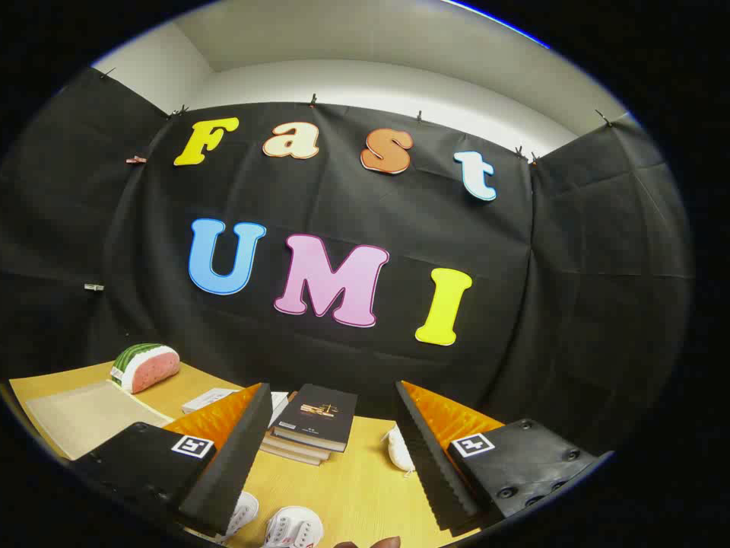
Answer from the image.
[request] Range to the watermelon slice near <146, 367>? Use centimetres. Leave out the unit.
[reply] 44.3
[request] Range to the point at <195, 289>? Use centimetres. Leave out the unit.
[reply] 77.7
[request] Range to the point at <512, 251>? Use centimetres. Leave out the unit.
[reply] 89.7
